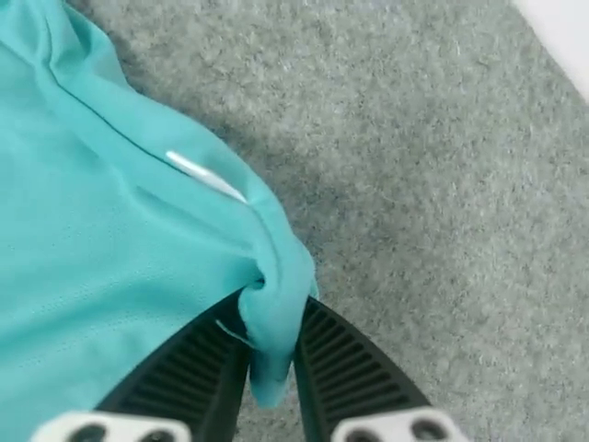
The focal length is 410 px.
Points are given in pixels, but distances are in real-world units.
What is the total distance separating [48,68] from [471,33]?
0.639 ft

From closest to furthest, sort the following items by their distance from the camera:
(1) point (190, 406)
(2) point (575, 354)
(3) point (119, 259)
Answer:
(1) point (190, 406) < (3) point (119, 259) < (2) point (575, 354)

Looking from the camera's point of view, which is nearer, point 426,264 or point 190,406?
point 190,406

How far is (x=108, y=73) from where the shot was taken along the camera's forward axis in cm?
13.7

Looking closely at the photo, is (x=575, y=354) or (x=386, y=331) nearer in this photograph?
(x=386, y=331)

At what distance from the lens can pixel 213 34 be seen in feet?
0.542

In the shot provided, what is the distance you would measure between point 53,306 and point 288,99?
118 mm

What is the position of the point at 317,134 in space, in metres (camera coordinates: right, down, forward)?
(0.006, -0.039, 0.185)

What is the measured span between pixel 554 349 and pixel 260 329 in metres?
0.219

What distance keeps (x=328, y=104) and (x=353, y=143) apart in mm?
21

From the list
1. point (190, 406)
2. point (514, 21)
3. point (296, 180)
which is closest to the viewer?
point (190, 406)

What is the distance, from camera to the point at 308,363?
9.8 centimetres

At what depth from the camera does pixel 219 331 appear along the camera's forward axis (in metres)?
0.105

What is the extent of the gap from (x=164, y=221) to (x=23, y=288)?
49 mm

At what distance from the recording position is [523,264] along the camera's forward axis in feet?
0.779

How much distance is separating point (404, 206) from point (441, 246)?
0.101 ft

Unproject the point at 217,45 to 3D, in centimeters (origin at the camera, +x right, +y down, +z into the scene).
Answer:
(-3.4, -7.0, 16.6)

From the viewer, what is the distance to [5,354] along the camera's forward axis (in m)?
0.133

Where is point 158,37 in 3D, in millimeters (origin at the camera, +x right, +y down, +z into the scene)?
(-55, -70, 158)

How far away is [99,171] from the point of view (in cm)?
14.0

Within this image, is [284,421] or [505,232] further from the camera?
[505,232]

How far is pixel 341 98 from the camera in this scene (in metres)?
0.189

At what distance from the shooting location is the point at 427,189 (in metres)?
0.209
